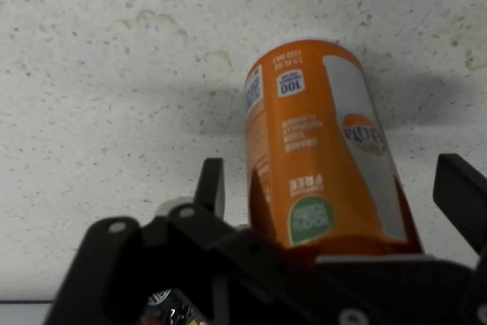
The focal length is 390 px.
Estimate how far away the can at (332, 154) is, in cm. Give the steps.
True span ≈ 5.3 cm
Edges: (247, 182), (384, 137)
Apparent span = √((384 - 247)² + (182 - 137)²) = 144 px
Distance = focal length × true span / apparent span = 390 × 5.3 / 144 = 14.4 cm
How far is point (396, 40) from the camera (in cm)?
17.4
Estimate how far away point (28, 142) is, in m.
0.216
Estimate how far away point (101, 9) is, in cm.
15.7
